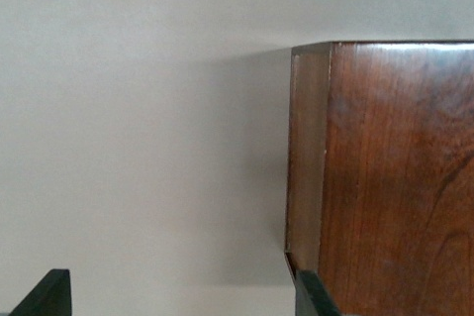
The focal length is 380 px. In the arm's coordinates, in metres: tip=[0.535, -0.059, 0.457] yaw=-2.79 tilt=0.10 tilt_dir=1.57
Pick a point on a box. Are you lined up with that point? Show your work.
Box: at (423, 190)
Spot straight below the gripper: (210, 132)
Gap right in the image ≈ 0.236 m
Gap up in the image ≈ -0.036 m
Image right, in the arm's axes = (cos(yaw), sin(yaw)) = (cos(-2.79), sin(-2.79)) = (-0.939, -0.344)
Image up, in the arm's axes = (-sin(yaw), cos(yaw)) = (0.344, -0.939)
Move = gap right · image right + gap up · image up = 0.236 · (-0.939, -0.344) + (-0.036) · (0.344, -0.939) = (-0.234, -0.047) m
New position = tip + move = (0.535, -0.059) + (-0.234, -0.047) = (0.301, -0.106) m
Distance to move = √((-0.234)² + (-0.047)²) = 0.239 m
Lined up (within 0.02 m)? 0.239 ≥ 0.02, so no
